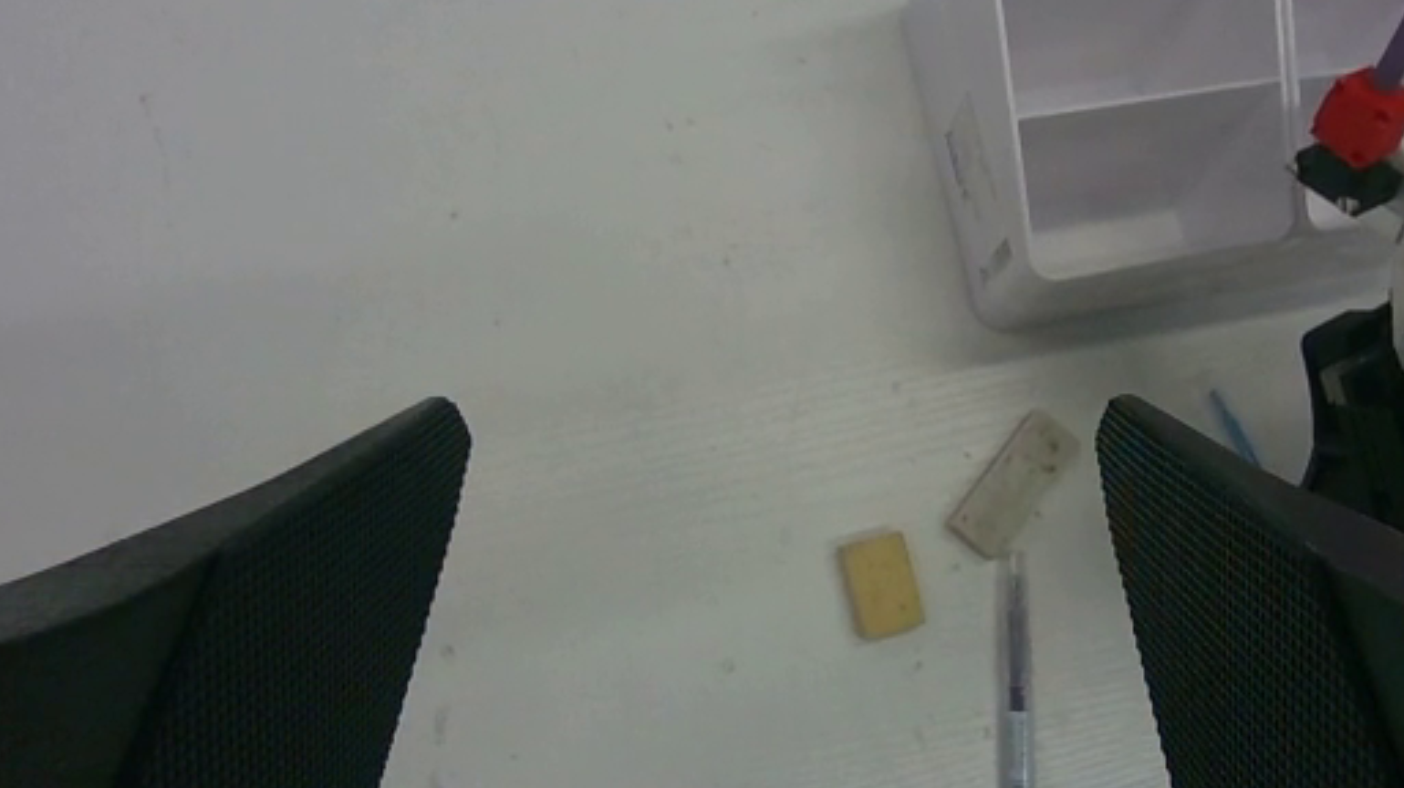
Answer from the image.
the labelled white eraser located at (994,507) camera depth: 37 centimeters
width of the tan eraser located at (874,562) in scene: 2 centimeters
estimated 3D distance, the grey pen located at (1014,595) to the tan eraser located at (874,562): 5 centimeters
